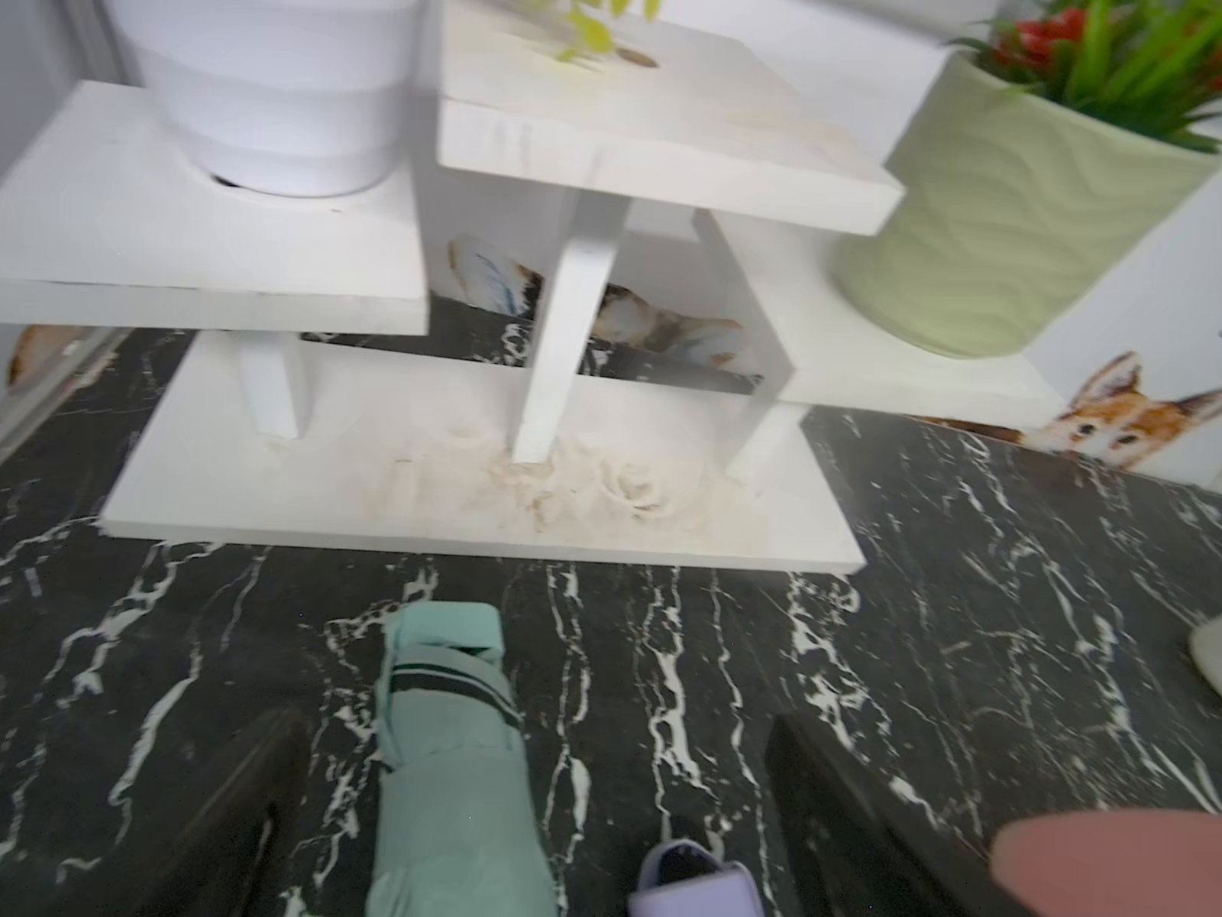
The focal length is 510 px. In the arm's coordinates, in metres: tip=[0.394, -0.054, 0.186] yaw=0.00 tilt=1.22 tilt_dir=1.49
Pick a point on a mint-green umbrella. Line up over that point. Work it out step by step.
Mint-green umbrella: at (459, 755)
Going straight down, the gripper lands at: (468, 842)
Offset right in the image: about -0.006 m
Offset up in the image: about 0.027 m
Image right, in the arm's axes = (cos(yaw), sin(yaw)) = (cos(0.00), sin(0.00)) = (1.000, 0.000)
Image up, in the arm's axes = (-sin(yaw), cos(yaw)) = (0.000, 1.000)
Move = offset right * image right + offset up * image up = -0.006 * (1.000, 0.000) + 0.027 * (0.000, 1.000) = (-0.006, 0.027) m
Goal = tip + move = (0.394, -0.054) + (-0.006, 0.027) = (0.388, -0.027) m
Distance to move = sqrt((-0.006)^2 + 0.027^2) = 0.028 m
Lined up already (within 0.02 m)? 0.028 >= 0.02, so no
